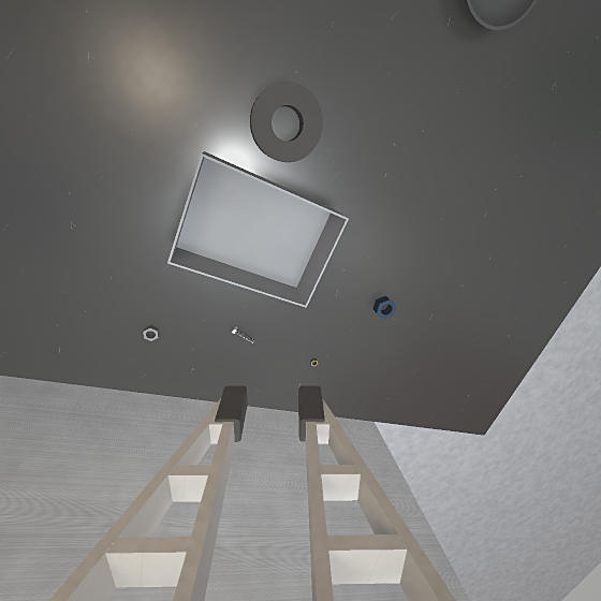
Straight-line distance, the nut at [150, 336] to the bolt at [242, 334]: 11.1 cm.
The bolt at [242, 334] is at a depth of 44.0 cm.
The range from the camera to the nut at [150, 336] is 41.9 cm.
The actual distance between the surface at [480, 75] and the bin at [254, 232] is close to 30.1 cm.
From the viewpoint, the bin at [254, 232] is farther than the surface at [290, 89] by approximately 6.7 cm.
